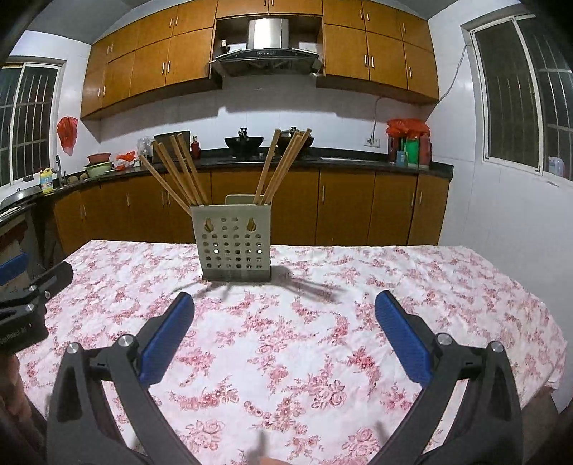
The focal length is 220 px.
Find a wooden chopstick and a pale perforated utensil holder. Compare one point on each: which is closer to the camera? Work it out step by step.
Wooden chopstick: pixel (263, 173), depth ≈ 30.9 cm
Pale perforated utensil holder: pixel (235, 254), depth ≈ 37.3 cm
Compare the depths: 30.9 < 37.3
Closer to the camera: wooden chopstick
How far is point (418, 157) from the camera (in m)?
1.722
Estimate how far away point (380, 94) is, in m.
1.704
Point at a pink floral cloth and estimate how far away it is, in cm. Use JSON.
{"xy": [287, 368], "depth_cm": 22.2}
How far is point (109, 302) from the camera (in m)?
0.289
